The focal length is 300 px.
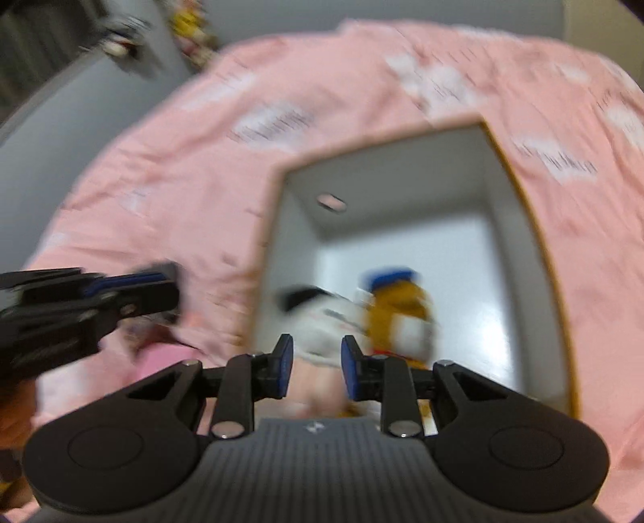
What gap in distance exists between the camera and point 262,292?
9.41 inches

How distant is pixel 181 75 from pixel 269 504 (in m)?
2.40

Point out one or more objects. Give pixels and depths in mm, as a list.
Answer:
- blue cap (393, 277): 241 mm
- open cardboard box (503, 169): 220 mm
- white plush (322, 322): 245 mm

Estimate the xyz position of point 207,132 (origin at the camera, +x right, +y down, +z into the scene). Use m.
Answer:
(-0.233, -0.295, 0.564)

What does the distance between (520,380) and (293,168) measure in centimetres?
30.5

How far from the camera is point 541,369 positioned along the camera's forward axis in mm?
177

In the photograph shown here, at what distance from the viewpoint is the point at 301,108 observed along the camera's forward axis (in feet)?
1.62

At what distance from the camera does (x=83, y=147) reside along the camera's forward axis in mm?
1128

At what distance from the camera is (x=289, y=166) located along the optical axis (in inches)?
11.98

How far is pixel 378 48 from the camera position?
48.4 cm

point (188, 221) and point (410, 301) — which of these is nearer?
point (410, 301)

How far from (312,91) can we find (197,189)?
271mm

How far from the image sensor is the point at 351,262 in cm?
35.0

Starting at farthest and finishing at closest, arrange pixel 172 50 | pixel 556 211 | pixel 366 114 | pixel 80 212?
pixel 172 50
pixel 80 212
pixel 366 114
pixel 556 211

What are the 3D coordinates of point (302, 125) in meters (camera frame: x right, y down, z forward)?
(-0.028, -0.263, 0.499)

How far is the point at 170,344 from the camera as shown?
1.096ft

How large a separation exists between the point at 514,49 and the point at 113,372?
46.23 inches

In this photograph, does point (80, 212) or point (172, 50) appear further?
point (172, 50)
